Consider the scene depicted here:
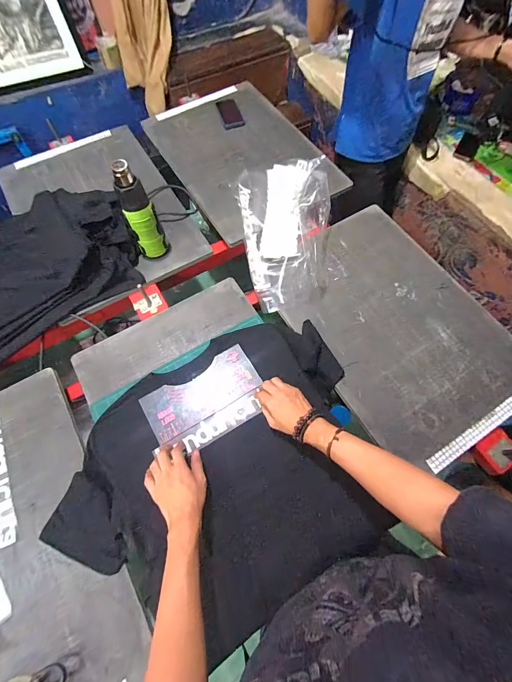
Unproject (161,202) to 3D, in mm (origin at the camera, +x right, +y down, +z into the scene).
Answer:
(-292, -427, 974)

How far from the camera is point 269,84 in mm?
1687

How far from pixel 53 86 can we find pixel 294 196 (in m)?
1.372

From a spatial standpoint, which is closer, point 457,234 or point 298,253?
point 298,253

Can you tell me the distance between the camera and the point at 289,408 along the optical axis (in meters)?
0.621

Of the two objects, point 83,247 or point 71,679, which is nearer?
point 71,679

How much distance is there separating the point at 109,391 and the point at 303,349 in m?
0.468

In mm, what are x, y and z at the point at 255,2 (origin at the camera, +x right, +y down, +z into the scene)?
(-3, -1781, 1659)

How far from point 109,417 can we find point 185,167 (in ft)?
2.644

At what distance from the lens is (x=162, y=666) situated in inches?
15.58

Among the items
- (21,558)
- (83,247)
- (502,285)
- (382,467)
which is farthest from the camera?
(502,285)

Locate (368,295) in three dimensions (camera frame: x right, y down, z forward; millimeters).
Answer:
(297, -119, 831)

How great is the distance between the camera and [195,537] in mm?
518

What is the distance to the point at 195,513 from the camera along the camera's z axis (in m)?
0.538

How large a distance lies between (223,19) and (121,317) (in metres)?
1.605

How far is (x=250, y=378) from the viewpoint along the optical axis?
2.406 ft

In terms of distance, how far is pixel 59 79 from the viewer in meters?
1.445

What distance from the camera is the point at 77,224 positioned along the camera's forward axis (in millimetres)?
763

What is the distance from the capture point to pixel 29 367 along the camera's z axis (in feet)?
2.702

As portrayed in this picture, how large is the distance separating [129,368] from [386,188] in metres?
1.423

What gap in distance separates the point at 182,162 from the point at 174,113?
28.7 centimetres

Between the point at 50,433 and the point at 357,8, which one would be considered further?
the point at 357,8

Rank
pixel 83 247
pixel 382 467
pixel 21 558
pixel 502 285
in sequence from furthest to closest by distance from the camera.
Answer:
pixel 502 285 → pixel 83 247 → pixel 21 558 → pixel 382 467
